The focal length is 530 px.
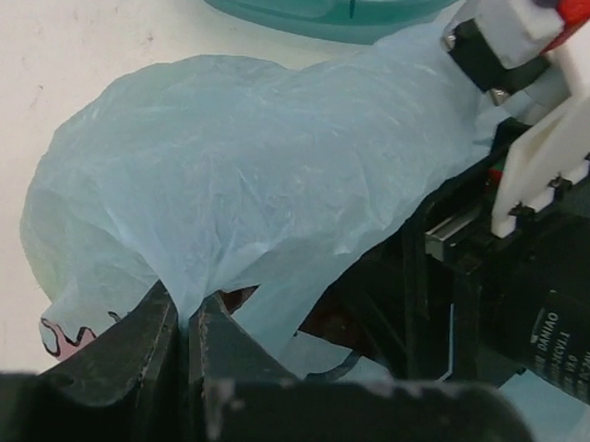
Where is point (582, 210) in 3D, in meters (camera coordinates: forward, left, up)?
(0.197, -0.097, 0.004)

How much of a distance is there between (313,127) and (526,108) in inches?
2.34

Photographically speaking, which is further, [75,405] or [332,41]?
[332,41]

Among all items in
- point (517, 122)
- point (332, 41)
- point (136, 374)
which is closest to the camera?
point (136, 374)

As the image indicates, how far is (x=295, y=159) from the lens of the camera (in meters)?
0.155

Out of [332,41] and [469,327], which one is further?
[332,41]

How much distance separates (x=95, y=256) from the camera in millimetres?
145

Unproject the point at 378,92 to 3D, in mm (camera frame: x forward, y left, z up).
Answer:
(177, -26, 42)

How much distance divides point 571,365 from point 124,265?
135mm

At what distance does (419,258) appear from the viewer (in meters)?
0.182

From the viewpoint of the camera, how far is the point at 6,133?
38.0 cm

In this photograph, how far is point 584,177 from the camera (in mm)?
193

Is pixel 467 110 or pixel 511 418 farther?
pixel 467 110

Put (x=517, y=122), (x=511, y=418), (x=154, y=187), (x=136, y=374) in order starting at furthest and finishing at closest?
(x=517, y=122)
(x=154, y=187)
(x=136, y=374)
(x=511, y=418)

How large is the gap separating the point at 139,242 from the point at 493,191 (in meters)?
0.112

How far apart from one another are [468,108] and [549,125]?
1.04 inches

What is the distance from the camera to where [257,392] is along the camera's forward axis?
0.032 meters

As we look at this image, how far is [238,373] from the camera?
77 millimetres

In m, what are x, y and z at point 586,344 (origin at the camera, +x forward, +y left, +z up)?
(0.165, -0.082, -0.035)

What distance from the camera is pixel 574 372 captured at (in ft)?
0.557

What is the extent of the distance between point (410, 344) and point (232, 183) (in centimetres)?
10.6

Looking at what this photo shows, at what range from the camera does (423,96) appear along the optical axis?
177 mm
